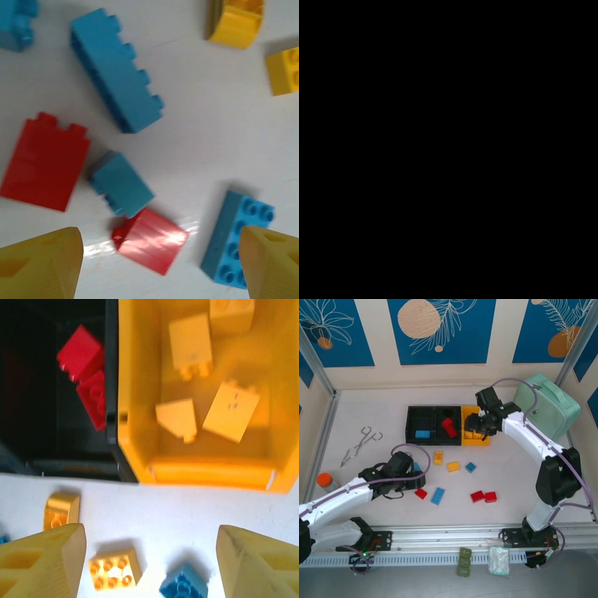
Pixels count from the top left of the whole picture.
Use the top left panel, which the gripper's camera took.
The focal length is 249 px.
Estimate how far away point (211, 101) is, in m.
0.182
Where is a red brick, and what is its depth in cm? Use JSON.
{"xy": [149, 239], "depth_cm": 15.4}
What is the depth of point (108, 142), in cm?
15.8
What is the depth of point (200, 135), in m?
0.180
